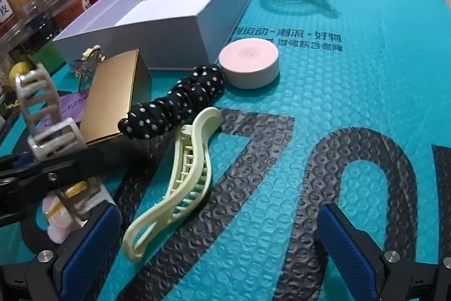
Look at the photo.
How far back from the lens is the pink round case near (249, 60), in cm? Around 18 cm.
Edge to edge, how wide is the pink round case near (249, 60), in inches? Around 2 in.
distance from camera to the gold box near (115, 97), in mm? Around 165 mm.
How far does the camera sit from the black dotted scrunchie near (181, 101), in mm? Around 163 mm.
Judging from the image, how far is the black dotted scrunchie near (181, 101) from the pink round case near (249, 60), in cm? Around 6 cm.
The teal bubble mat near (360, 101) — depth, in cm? Around 16 cm.
